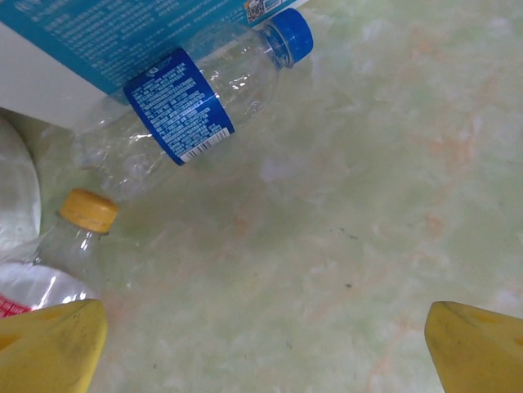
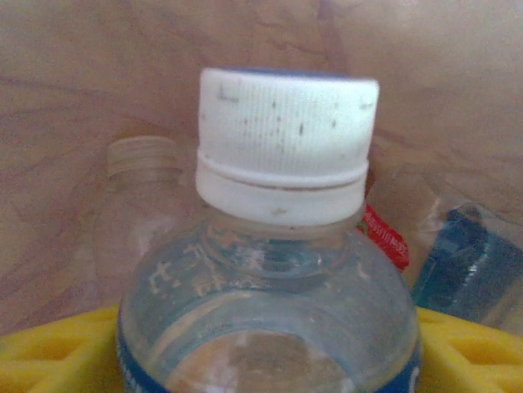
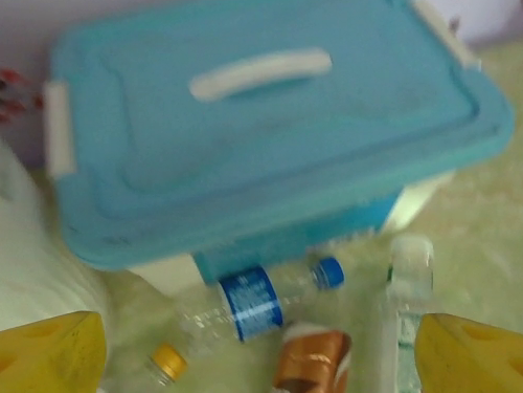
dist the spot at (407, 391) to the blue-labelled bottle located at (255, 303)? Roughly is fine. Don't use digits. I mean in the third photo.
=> One hundred thirty-four millimetres
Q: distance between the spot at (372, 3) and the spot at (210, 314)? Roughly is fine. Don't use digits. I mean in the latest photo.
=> Three hundred twelve millimetres
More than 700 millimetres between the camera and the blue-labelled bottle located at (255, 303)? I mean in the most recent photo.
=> No
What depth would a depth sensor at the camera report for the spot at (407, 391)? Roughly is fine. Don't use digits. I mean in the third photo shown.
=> Three hundred fifteen millimetres
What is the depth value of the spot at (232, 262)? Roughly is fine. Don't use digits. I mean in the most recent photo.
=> Three hundred sixty-two millimetres
